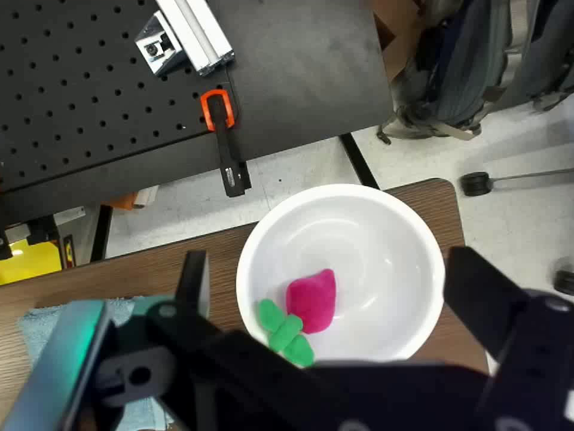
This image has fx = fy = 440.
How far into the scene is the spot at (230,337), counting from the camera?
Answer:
Around 9.7 centimetres
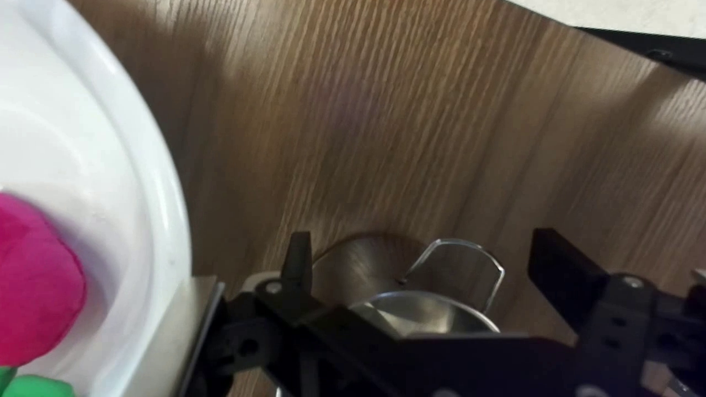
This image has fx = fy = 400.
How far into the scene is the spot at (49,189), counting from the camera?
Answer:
Around 19.3 centimetres
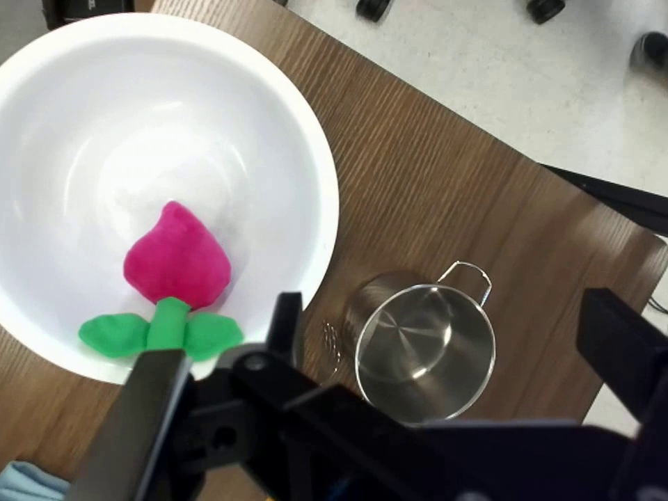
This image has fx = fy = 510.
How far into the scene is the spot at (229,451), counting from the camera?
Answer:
Around 11.5 centimetres
